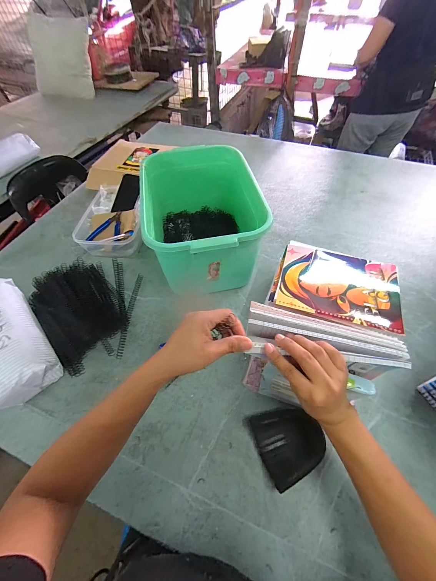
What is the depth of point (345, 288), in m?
0.409
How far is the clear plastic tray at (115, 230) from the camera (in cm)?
66.3
